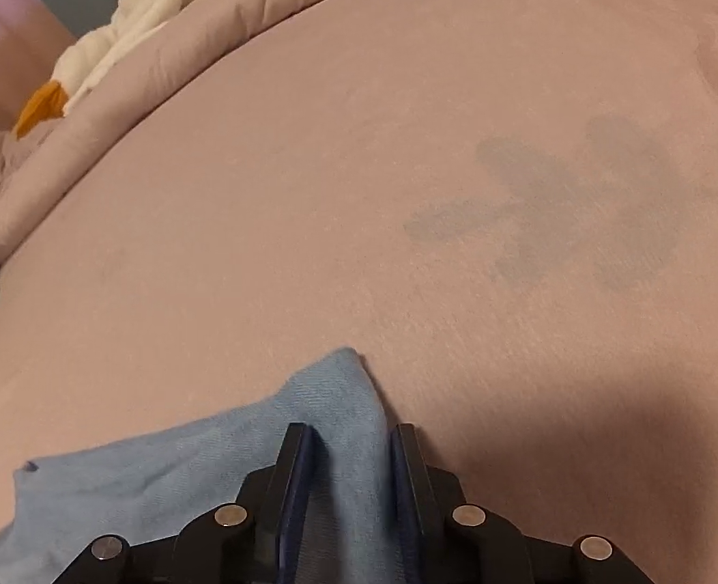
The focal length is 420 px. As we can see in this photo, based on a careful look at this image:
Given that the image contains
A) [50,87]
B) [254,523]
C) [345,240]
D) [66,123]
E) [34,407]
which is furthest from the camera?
[50,87]

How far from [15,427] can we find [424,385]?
324 millimetres

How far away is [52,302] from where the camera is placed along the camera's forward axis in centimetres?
31.1

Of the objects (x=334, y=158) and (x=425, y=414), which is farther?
(x=334, y=158)

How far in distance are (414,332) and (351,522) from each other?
65 mm

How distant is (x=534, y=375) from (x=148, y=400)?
0.550 feet

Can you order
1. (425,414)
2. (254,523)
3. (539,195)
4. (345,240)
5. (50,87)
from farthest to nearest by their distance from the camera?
(50,87) → (345,240) → (539,195) → (425,414) → (254,523)

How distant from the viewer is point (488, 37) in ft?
0.74

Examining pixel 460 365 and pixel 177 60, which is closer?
pixel 460 365

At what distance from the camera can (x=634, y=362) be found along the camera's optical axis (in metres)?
0.10

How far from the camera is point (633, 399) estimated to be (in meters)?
0.10

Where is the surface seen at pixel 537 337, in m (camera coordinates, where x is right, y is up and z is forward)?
(0.054, -0.013, 0.119)

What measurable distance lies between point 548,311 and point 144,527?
160 mm

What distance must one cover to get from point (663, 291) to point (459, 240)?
0.246 ft

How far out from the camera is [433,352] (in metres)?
0.13

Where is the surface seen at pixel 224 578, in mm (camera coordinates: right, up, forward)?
(-22, -46, 55)

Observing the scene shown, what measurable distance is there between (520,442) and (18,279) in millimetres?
597

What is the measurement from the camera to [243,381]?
0.523ft

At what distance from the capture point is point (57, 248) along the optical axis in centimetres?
38.4

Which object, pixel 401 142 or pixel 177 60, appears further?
pixel 177 60

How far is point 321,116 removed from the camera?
0.812ft

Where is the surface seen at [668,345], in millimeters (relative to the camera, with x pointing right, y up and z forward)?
(90, -13, 98)

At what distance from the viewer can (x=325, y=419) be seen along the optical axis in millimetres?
120
